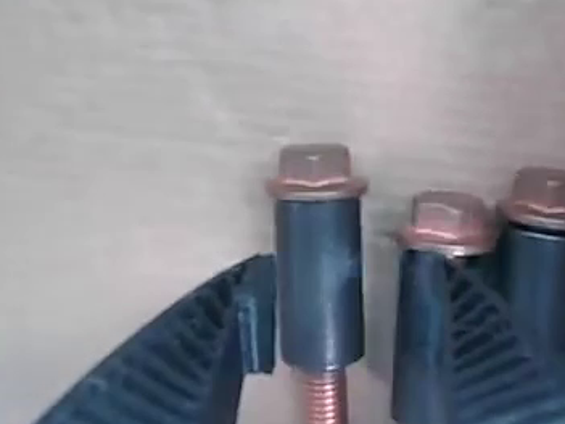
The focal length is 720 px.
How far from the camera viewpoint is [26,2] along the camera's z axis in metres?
0.17

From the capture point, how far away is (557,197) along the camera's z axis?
0.14m

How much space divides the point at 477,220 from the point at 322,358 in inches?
1.56

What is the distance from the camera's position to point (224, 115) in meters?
0.17

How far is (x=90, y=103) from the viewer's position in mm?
172

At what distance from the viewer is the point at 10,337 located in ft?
0.61

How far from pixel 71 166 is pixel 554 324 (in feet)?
0.37

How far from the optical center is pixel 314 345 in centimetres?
14.2

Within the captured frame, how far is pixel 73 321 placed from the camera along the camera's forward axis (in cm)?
18.2

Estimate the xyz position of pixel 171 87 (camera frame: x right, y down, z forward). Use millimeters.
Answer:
(-25, -28, 167)

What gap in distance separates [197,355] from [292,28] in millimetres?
81

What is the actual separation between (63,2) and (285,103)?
5.5cm

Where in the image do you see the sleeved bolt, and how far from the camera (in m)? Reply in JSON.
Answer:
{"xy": [319, 245], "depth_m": 0.137}

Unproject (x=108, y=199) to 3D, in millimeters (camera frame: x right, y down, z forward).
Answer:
(-40, -3, 175)

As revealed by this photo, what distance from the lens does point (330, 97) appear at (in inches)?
6.24
